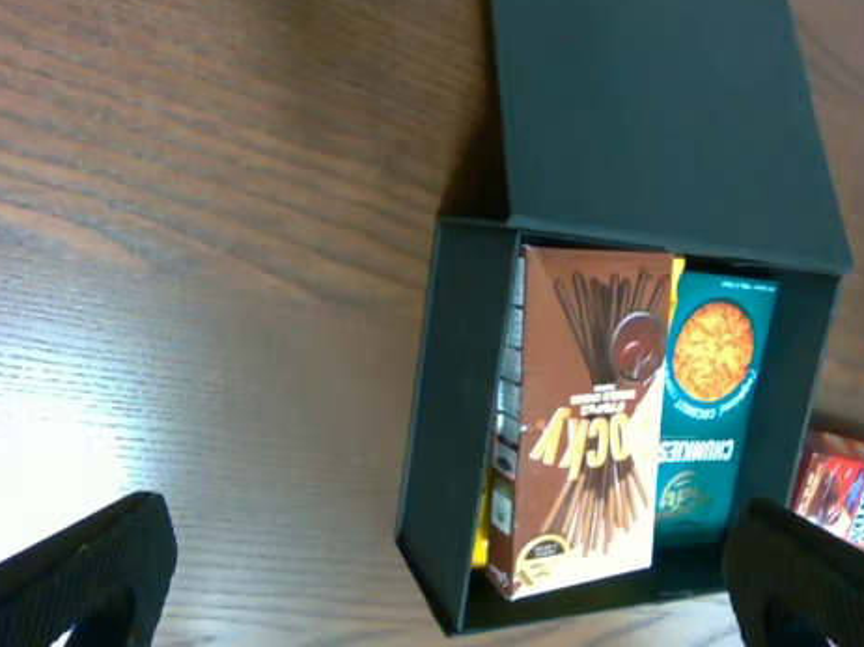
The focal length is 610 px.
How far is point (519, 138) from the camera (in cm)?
24.4
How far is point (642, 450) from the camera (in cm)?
27.1
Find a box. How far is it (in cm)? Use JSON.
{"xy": [667, 161], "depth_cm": 27.4}
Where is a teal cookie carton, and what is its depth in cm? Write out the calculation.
Pixel: (724, 302)
Edge pixels: (683, 544), (729, 275)
Span in the image = sqrt((729 - 683)**2 + (544 - 275)**2) = 273 px
True span ~ 15.9 cm
Distance = focal length * true span / span in the image = 610 * 15.9 / 273 = 35.5 cm
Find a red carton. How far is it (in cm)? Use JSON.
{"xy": [861, 485], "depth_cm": 41.6}
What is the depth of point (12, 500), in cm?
26.3
